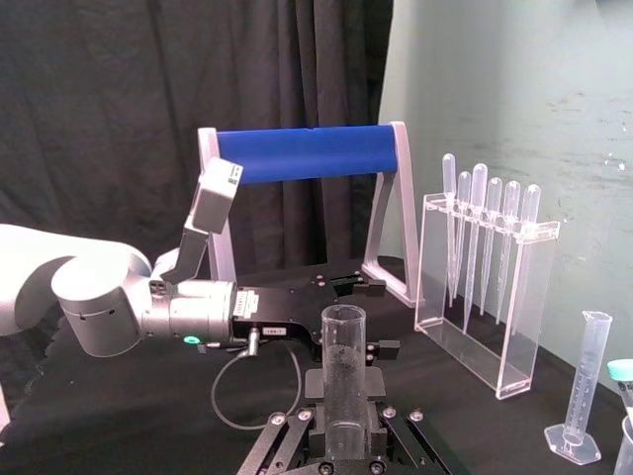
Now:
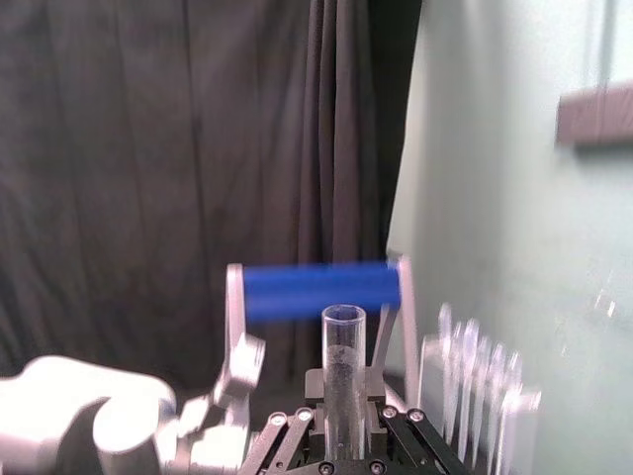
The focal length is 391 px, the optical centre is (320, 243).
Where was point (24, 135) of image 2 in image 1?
out of view
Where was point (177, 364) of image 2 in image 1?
hidden
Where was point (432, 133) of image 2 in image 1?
[421, 46]
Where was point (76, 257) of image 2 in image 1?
[46, 196]
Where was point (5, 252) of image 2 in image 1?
out of view
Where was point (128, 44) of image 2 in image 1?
out of view
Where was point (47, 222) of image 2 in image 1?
[8, 157]
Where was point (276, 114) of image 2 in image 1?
[250, 27]
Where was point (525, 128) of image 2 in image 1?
[524, 23]
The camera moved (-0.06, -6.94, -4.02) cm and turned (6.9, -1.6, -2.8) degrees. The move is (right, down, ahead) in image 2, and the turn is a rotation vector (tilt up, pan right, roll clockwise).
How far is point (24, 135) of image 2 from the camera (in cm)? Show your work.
Match in image 1: out of view, so can't triangulate
Estimated depth ≈ 94.3 cm
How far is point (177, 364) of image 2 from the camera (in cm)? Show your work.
Match in image 1: hidden, so can't triangulate
Estimated depth ≈ 110.4 cm
